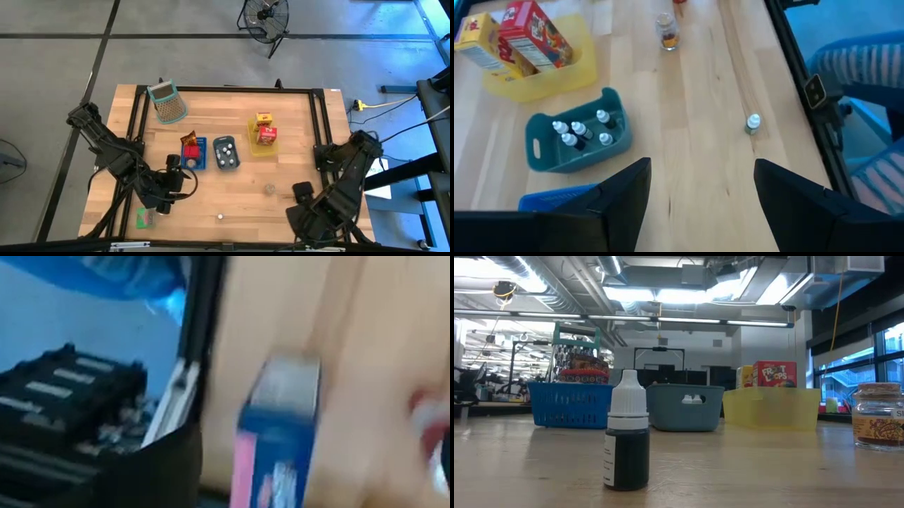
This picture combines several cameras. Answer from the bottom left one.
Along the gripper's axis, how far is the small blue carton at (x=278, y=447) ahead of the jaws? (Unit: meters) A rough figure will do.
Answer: 0.09 m.
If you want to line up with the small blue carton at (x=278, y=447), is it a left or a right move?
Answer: Left.
